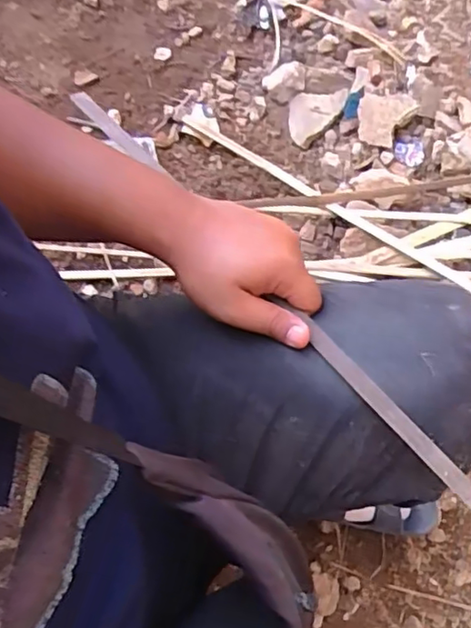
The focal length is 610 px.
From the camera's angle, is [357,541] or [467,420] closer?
[467,420]

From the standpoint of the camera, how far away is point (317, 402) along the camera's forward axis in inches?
16.53

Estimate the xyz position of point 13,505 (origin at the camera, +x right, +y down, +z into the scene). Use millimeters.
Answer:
(-96, 85, 276)

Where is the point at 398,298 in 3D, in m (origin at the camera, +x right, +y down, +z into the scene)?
(0.121, -0.011, 0.444)

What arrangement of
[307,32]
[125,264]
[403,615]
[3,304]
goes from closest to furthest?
[3,304]
[403,615]
[125,264]
[307,32]

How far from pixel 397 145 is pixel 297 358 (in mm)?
652

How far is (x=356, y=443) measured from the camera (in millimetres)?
421

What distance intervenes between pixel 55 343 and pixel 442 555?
626 mm

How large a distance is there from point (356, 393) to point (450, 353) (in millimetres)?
72

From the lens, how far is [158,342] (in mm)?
468

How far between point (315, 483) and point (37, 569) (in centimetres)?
19.9

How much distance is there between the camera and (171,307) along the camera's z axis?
0.511 m

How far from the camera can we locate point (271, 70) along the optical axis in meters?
1.115

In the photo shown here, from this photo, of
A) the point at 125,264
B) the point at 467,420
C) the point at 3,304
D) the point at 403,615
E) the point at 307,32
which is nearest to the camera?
the point at 3,304

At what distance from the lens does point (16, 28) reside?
4.129ft

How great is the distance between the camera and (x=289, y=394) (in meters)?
0.425

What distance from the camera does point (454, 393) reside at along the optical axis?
0.409 meters

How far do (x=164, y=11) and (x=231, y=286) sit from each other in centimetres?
97.6

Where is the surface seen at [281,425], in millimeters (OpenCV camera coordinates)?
(33, 80, 426)

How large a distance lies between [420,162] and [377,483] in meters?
0.660

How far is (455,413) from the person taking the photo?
0.417 metres

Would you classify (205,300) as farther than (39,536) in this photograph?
Yes
